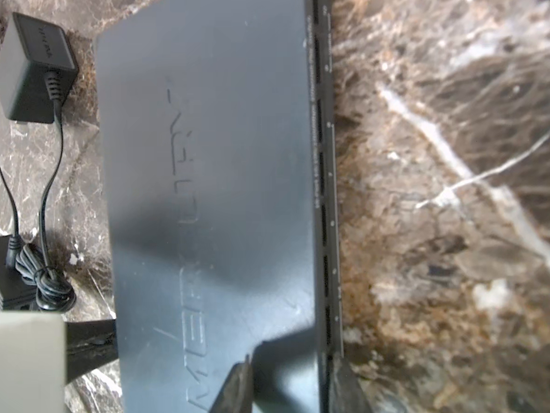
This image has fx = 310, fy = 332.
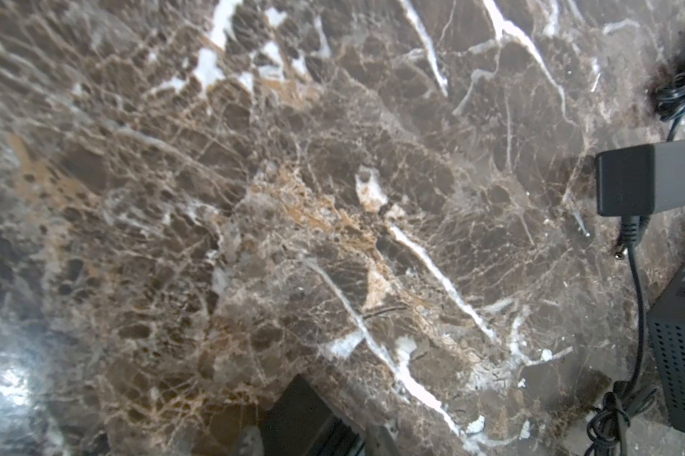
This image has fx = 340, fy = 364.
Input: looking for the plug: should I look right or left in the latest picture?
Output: right
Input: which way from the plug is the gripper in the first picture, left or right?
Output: right
